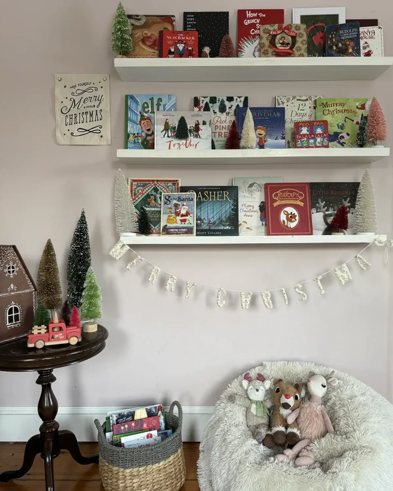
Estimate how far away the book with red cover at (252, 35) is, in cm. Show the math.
Edge pixels: (258, 9), (258, 57)
Actual size ≈ 22.4 cm
Apparent size = 57 − 9 = 48 px
Focal length ≈ 350 px
Distance from the camera = focal length × actual size ÷ apparent size = 350 × 22.4 ÷ 48 = 163.3 cm
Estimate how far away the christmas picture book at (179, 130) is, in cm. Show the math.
Edge pixels: (154, 132), (211, 132)
Actual size ≈ 26.6 cm
Apparent size = 211 − 154 = 57 px
Distance from the camera = focal length × actual size ÷ apparent size = 350 × 26.6 ÷ 57 = 163.3 cm
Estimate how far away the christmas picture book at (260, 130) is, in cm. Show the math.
Edge pixels: (236, 127), (285, 127)
Actual size ≈ 22.5 cm
Apparent size = 285 − 236 = 49 px
Distance from the camera = focal length × actual size ÷ apparent size = 350 × 22.5 ÷ 49 = 160.7 cm
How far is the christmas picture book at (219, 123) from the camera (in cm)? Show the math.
Edge pixels: (193, 105), (248, 105)
Actual size ≈ 26.2 cm
Apparent size = 248 − 193 = 55 px
Distance from the camera = focal length × actual size ÷ apparent size = 350 × 26.2 ÷ 55 = 166.7 cm
